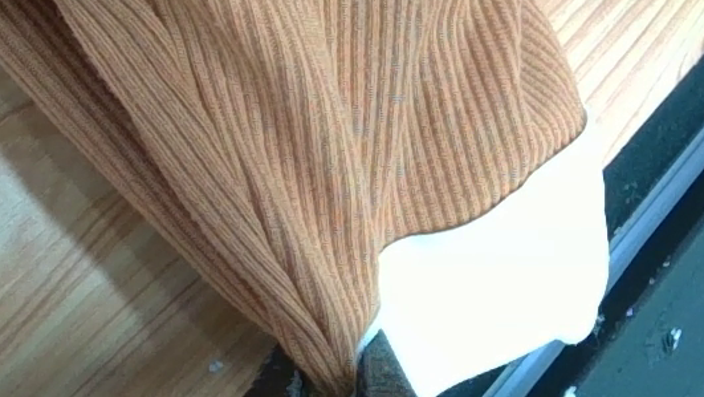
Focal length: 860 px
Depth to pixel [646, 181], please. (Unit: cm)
The depth is 21.8 cm.
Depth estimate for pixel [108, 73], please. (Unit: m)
Approximately 0.107 m.
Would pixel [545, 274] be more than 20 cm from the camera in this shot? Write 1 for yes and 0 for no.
0
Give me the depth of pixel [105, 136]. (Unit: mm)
I'd estimate 117 mm.
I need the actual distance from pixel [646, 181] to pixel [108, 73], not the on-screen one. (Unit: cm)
Roughly 15.3 cm.
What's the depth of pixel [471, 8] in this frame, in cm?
About 14.5 cm from the camera.
